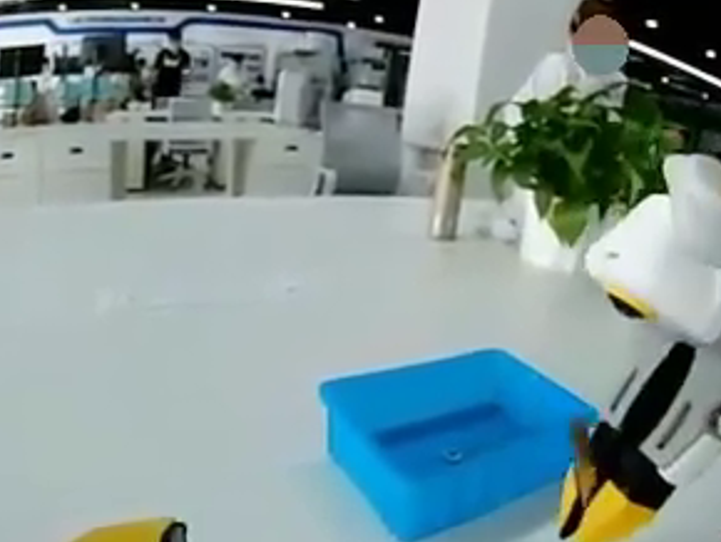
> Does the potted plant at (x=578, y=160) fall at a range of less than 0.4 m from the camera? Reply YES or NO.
NO.
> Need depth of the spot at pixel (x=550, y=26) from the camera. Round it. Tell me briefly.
Depth: 3.0 m.
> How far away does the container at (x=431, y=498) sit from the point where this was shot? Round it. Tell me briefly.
0.3 m or so.
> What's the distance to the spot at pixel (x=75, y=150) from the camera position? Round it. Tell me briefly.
Looks like 2.3 m.
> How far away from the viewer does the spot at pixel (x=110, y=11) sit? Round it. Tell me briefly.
4.8 m, roughly.
